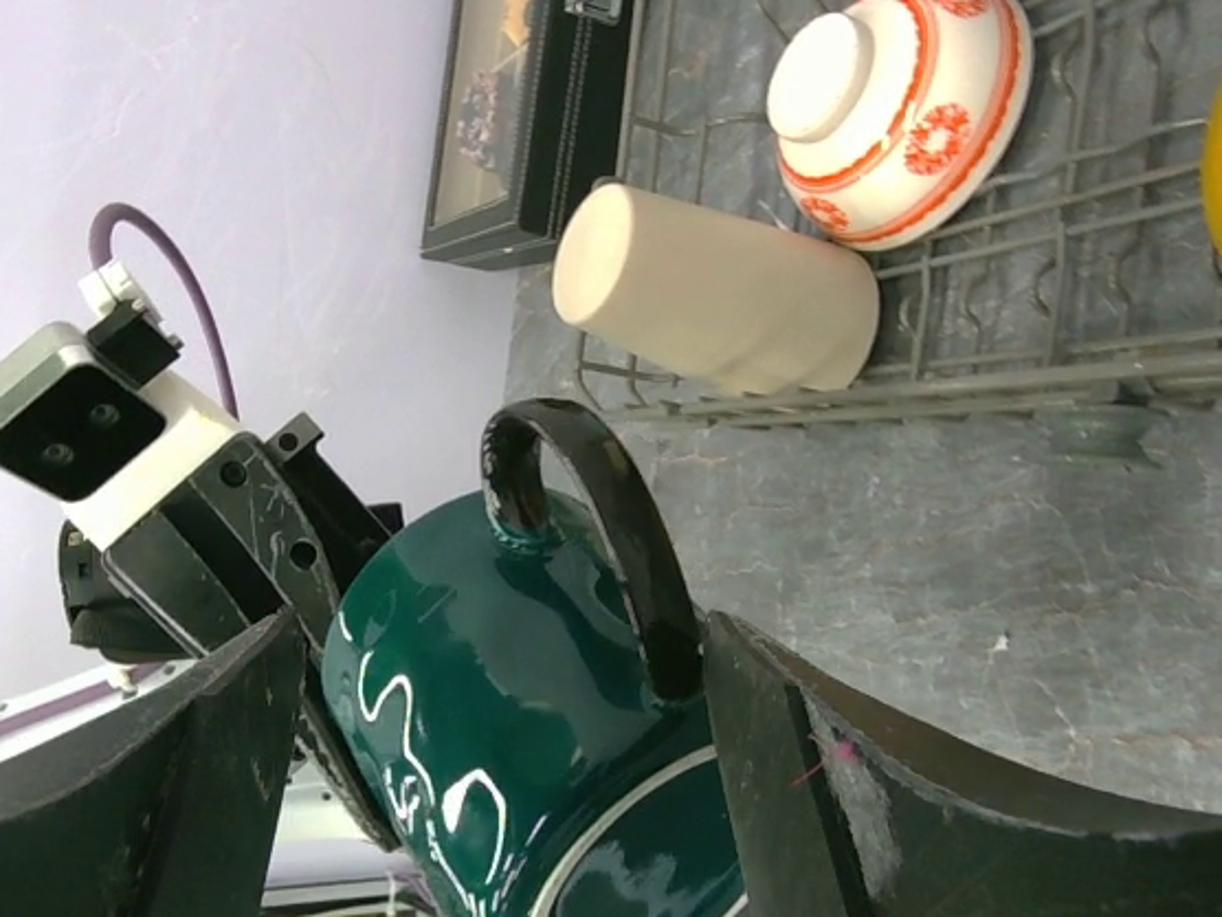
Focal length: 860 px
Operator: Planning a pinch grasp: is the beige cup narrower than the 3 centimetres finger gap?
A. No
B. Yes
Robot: A
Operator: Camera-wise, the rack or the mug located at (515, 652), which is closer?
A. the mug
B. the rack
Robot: A
